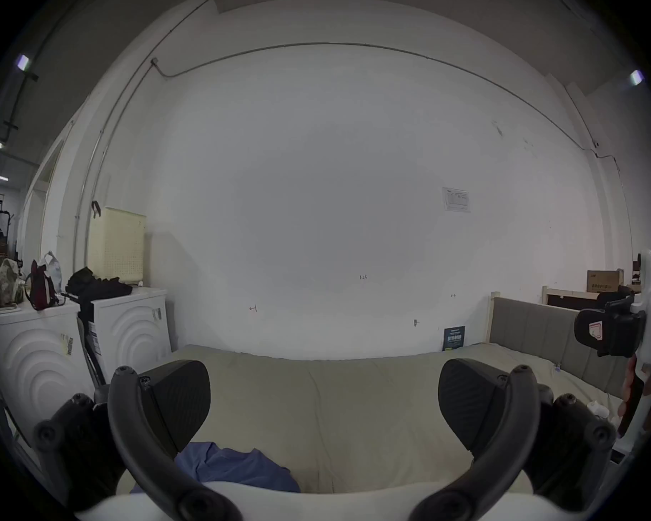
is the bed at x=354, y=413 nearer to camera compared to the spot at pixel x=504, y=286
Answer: yes
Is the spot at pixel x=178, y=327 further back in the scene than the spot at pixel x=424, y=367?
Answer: yes
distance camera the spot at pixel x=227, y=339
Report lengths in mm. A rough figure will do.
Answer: Depth: 1125 millimetres.
